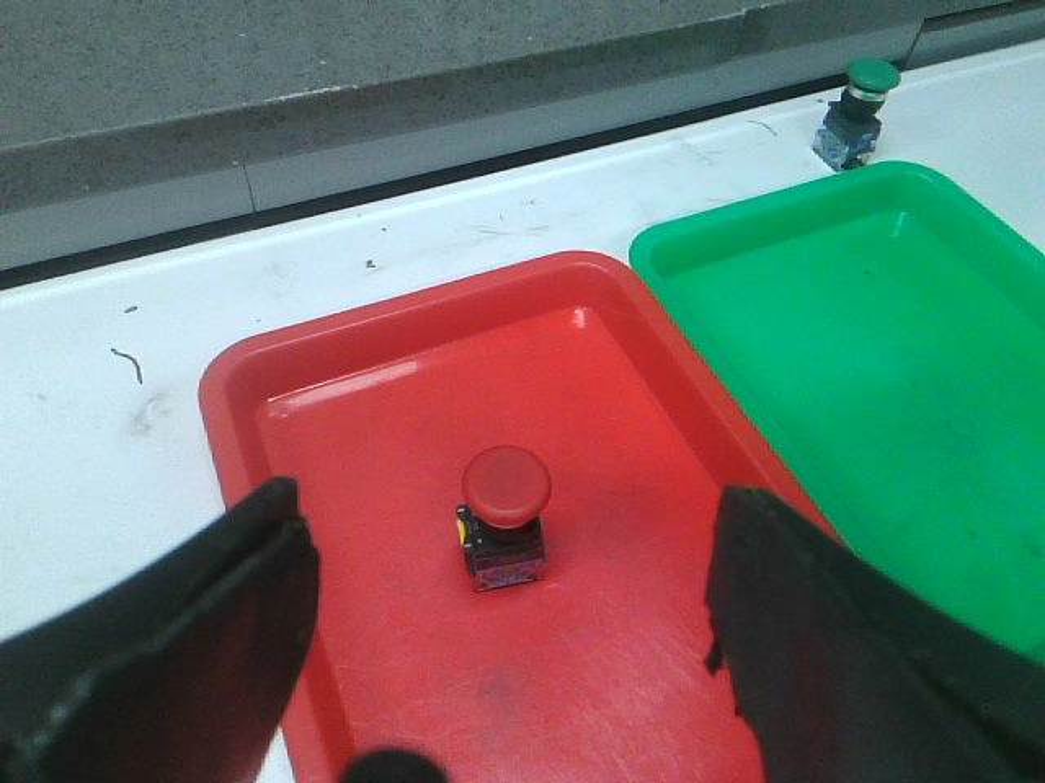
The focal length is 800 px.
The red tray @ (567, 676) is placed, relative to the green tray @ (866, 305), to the left in this shot.
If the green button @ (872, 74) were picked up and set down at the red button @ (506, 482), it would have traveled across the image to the left.
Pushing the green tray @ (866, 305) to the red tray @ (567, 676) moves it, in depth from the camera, closer
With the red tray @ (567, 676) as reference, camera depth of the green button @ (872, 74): farther.
